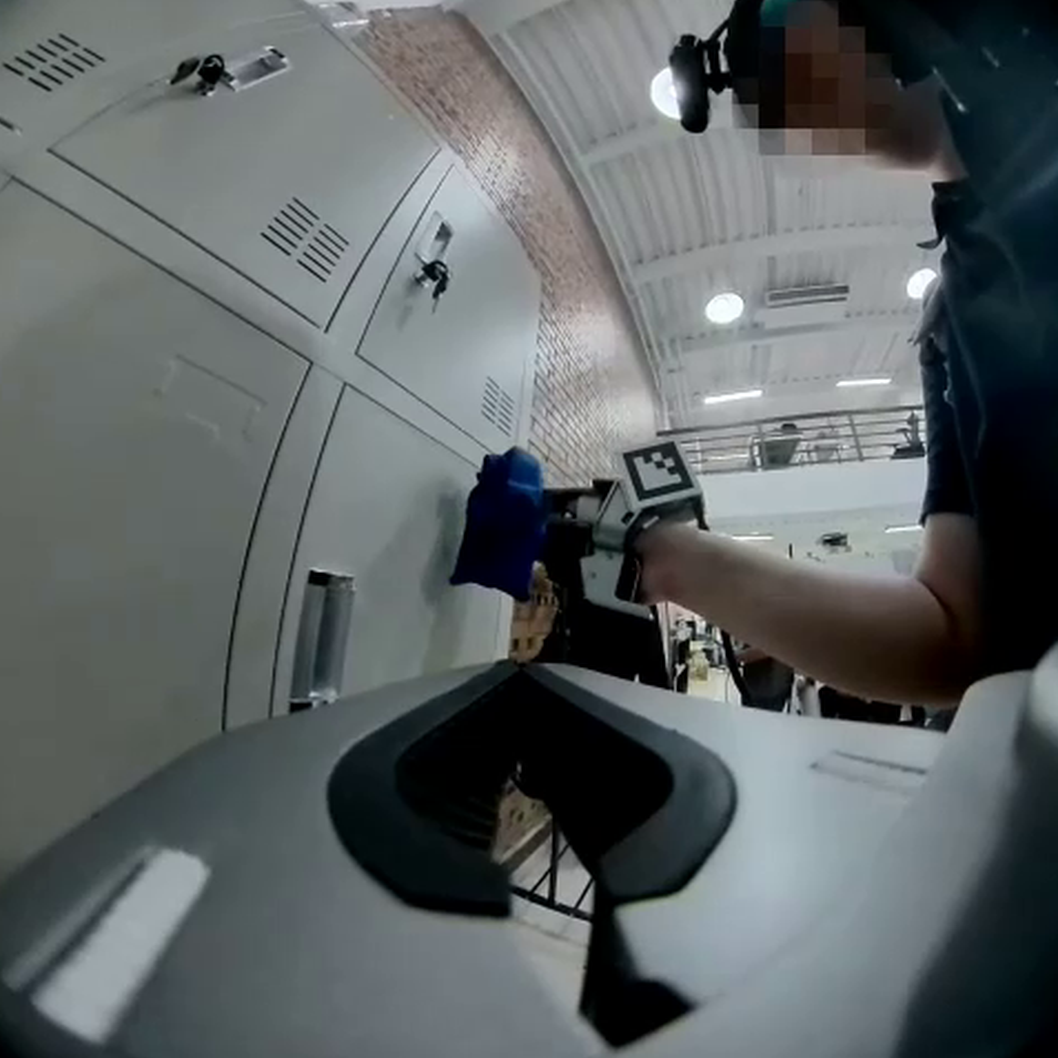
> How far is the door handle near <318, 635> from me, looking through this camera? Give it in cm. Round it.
21 centimetres.
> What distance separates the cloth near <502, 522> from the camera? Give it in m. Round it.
0.32 metres.
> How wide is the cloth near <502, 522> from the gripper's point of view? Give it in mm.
81 millimetres.
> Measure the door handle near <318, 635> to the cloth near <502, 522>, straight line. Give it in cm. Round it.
18 centimetres.
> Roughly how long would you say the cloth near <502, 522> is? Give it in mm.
139 millimetres.
